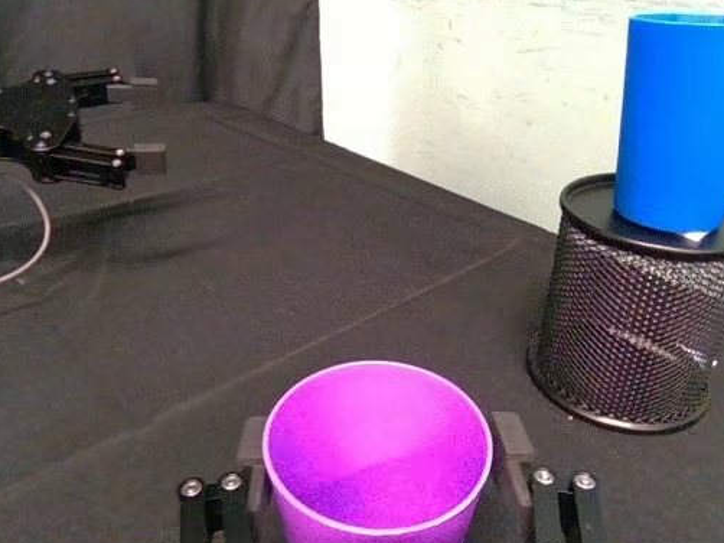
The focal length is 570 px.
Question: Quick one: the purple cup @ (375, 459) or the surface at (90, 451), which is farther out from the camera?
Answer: My answer is the surface at (90, 451).

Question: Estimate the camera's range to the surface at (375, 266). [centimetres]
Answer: It's about 41.2 centimetres away.

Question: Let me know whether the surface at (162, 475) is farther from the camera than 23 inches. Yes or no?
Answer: no

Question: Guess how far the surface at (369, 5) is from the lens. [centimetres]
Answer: Depth: 96.0 centimetres.

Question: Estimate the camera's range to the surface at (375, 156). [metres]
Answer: Estimated at 1.088 metres.

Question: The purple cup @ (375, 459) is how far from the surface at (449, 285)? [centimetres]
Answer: Straight line: 22.7 centimetres.

